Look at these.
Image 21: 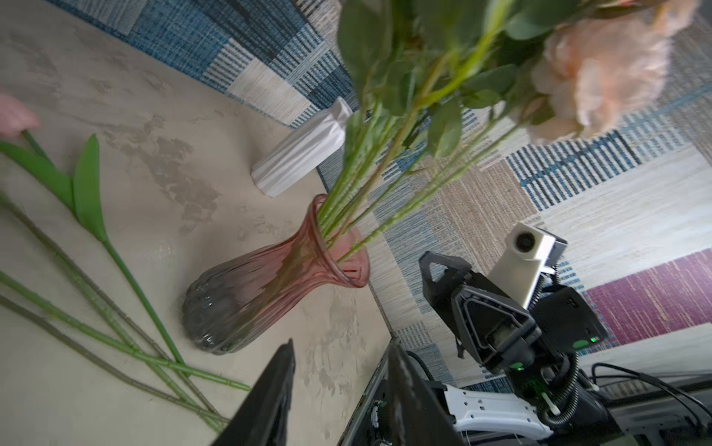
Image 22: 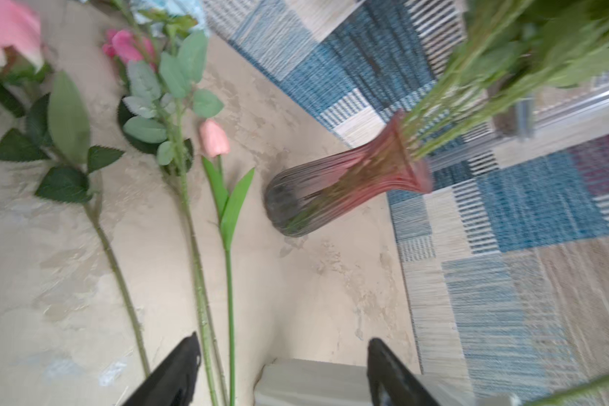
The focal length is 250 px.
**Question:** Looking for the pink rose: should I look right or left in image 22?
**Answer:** left

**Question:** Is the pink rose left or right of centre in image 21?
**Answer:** right

